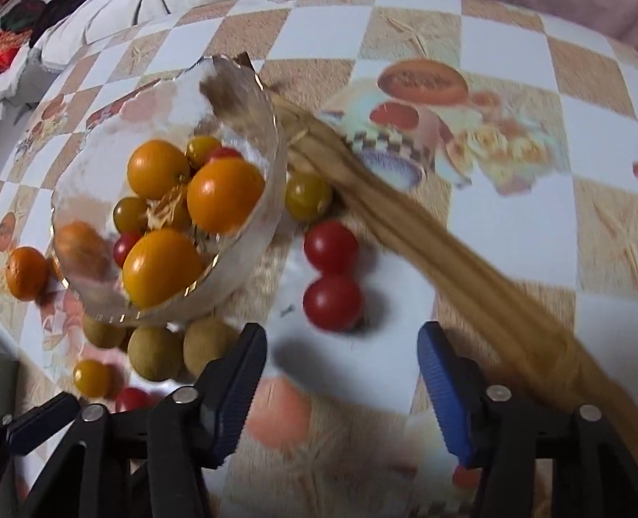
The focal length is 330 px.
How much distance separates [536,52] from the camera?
15.6 cm

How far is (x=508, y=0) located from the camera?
25.8 cm

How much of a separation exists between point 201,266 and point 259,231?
0.038 m

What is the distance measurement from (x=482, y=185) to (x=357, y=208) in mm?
62

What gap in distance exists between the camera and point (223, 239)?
0.450 feet

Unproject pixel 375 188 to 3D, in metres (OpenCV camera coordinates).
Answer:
(0.025, -0.031, 0.142)

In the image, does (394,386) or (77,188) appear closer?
(394,386)

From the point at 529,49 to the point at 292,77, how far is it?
0.164 m

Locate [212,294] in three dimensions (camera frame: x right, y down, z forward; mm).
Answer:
(-38, 13, 116)

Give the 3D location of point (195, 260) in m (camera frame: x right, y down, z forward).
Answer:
(-0.052, 0.001, 0.133)

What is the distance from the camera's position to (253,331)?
11.0cm

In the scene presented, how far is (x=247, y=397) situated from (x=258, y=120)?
0.125 meters

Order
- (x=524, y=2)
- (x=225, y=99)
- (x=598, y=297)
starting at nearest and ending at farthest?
(x=598, y=297) → (x=225, y=99) → (x=524, y=2)

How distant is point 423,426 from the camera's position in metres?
0.112

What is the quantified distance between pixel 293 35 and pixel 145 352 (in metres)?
0.223

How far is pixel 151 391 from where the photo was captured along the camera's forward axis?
0.455 feet

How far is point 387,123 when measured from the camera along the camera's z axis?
163mm

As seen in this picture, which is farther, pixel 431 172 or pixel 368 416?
pixel 431 172

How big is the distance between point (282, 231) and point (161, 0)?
862 millimetres

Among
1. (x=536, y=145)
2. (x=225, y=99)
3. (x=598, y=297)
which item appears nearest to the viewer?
(x=598, y=297)

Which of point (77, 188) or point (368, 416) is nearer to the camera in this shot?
point (368, 416)

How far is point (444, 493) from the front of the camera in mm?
100

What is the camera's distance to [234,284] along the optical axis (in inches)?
4.85
